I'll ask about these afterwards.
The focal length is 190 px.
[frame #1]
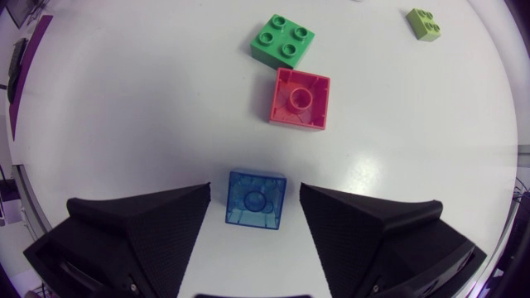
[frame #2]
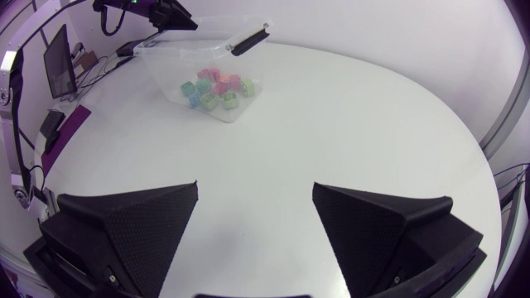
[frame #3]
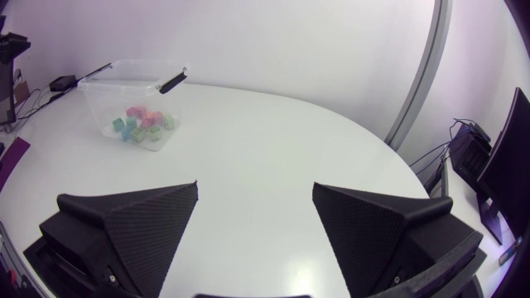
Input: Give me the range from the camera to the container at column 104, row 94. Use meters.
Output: Approx. 0.311 m
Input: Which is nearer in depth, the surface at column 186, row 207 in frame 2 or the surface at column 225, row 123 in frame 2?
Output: The surface at column 186, row 207 in frame 2
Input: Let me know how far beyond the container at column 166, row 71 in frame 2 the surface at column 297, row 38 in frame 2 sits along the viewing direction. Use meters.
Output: Approx. 0.259 m
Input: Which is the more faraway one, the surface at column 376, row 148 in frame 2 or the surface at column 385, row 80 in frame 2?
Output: The surface at column 385, row 80 in frame 2
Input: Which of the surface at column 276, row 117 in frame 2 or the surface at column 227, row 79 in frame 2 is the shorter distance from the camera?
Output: The surface at column 227, row 79 in frame 2
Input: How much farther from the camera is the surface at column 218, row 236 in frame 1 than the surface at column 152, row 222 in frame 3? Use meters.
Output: 0.065 m
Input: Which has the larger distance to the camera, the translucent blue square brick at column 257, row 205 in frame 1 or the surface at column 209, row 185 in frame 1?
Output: The surface at column 209, row 185 in frame 1
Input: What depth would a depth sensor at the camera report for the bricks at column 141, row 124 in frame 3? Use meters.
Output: Approx. 0.359 m
